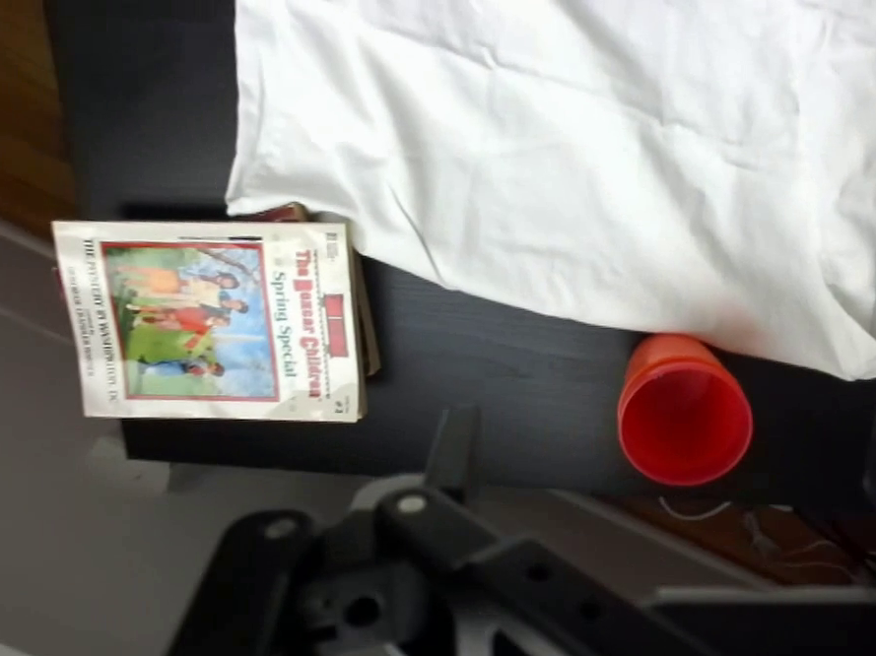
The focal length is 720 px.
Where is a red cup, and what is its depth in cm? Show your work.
Location: (683, 410)
Edge pixels: (685, 336), (685, 485)
Size in the image = 485 - 336 = 149 px
Physical size ≈ 9.4 cm
Distance from the camera = focal length × physical size / size in the image = 720 × 9.4 / 149 = 45.4 cm
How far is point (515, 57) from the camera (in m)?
0.427
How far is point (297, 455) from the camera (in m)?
0.572
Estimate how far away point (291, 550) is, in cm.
10.2
